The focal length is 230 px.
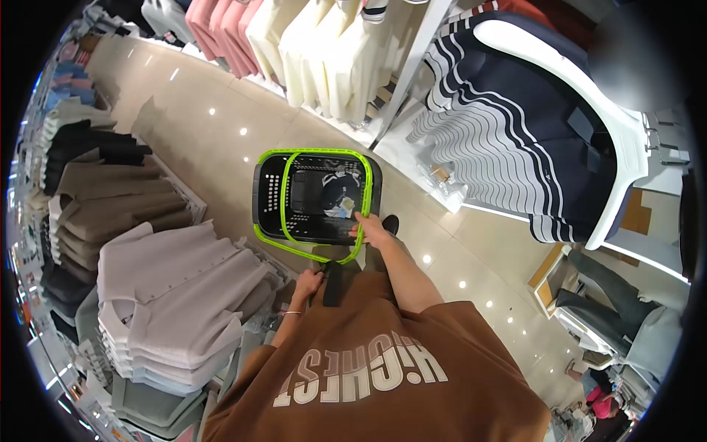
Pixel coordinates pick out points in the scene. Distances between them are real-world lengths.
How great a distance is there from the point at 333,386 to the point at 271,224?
2.861 ft

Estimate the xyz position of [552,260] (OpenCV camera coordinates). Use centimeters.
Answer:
(169.1, 28.1, 129.9)

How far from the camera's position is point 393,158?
1.17m

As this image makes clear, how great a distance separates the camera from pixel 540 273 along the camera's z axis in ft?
4.37

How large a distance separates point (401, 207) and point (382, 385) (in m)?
1.17

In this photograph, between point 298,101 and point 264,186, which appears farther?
point 264,186

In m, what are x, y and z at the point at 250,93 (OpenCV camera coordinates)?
(-0.684, -0.912, 1.245)

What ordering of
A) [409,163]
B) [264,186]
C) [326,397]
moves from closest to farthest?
[326,397] < [264,186] < [409,163]

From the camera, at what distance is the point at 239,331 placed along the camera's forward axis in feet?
1.74

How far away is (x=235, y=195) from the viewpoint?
4.484ft

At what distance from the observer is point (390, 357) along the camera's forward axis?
0.21 metres

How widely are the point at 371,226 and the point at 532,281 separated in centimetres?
165.4

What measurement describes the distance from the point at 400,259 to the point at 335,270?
182 mm

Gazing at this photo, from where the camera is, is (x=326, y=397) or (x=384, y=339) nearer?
(x=326, y=397)

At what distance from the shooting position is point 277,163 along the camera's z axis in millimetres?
1043

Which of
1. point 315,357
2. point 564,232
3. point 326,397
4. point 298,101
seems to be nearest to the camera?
point 326,397

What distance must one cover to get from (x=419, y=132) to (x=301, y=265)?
111.8cm

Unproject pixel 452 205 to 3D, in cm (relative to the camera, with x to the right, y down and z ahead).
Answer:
(57.9, -11.8, 117.6)

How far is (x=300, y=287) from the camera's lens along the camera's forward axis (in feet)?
1.86

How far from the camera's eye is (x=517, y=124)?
0.32 metres

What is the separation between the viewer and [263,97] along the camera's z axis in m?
1.25

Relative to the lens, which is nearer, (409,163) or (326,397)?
(326,397)

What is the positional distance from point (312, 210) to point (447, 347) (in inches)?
44.44
